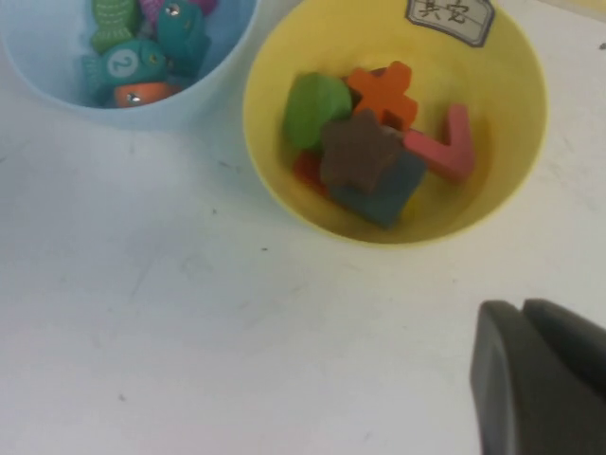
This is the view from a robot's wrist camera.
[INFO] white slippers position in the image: white slippers not visible
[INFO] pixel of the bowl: (331, 39)
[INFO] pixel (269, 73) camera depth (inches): 10.0
